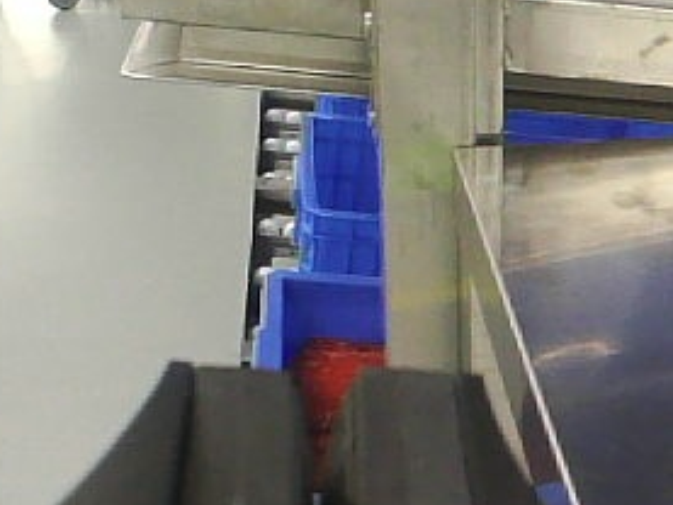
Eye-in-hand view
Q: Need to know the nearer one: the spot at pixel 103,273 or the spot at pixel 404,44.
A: spot at pixel 404,44
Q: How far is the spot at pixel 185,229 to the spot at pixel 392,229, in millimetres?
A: 1582
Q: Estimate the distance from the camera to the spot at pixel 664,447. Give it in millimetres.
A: 369
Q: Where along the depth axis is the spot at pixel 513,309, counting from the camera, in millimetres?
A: 455
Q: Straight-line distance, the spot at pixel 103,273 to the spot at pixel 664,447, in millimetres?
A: 1722
